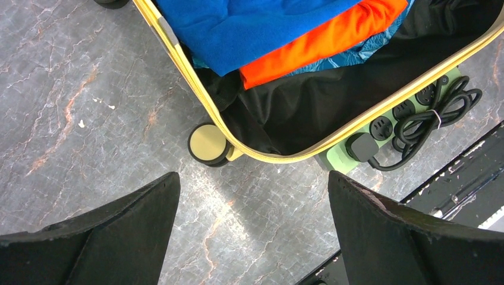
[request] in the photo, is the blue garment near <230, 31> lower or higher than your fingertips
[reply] higher
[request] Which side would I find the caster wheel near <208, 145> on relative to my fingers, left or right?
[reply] left
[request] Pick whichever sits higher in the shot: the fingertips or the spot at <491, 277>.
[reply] the fingertips
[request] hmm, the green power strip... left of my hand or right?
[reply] right
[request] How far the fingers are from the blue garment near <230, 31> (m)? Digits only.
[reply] 0.210
